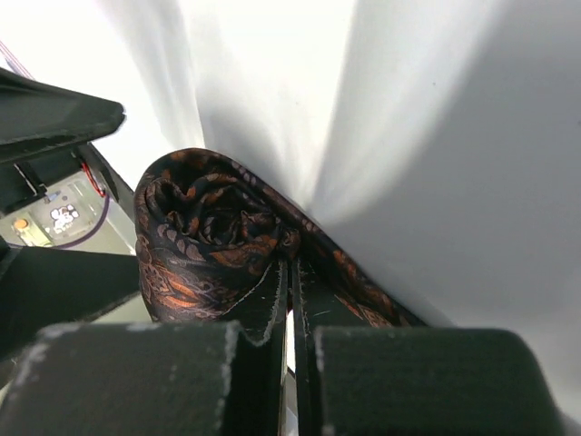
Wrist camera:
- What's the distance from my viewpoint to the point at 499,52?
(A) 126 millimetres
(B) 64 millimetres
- B
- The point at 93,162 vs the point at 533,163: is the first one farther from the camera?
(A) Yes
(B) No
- A
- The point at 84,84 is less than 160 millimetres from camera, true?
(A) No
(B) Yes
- A
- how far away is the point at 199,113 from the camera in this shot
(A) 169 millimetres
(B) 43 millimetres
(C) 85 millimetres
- A
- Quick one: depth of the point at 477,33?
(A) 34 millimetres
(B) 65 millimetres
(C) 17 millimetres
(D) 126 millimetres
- B
